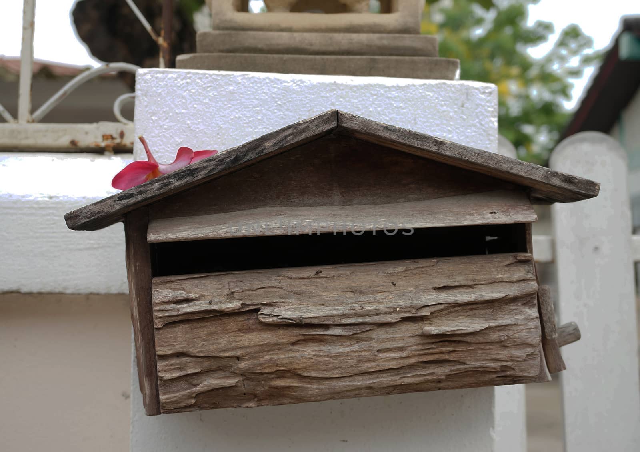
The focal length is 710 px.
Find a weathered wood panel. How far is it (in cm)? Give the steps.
Position in the image: (345, 330)
Edge pixels: (157, 346), (537, 317)
Size in the image = sqrt((537 - 157)^2 + (346 - 317)^2) = 381 px
True size: about 27.4 cm
Depth = focal length * true size / size in the image = 710 * 27.4 / 381 = 51.1 cm
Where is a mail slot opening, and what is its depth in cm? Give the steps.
Position in the image: (333, 247)
Edge pixels: (153, 260), (525, 237)
Size in the image = sqrt((525 - 153)^2 + (260 - 237)^2) = 373 px
True size: about 31.0 cm
Depth = focal length * true size / size in the image = 710 * 31.0 / 373 = 59.0 cm
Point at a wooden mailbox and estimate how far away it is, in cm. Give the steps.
Position in the image: (338, 268)
Edge pixels: (69, 225), (595, 194)
Size in the image = sqrt((595 - 69)^2 + (225 - 194)^2) = 527 px
True size: about 38.1 cm
Depth = focal length * true size / size in the image = 710 * 38.1 / 527 = 51.3 cm
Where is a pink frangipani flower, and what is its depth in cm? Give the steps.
Position in the image: (153, 167)
Edge pixels: (111, 181), (216, 150)
Size in the image = sqrt((216 - 111)^2 + (181 - 150)^2) = 109 px
True size: about 8.4 cm
Depth = focal length * true size / size in the image = 710 * 8.4 / 109 = 54.7 cm
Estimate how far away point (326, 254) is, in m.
0.60
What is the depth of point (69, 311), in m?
0.67
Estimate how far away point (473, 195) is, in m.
0.53
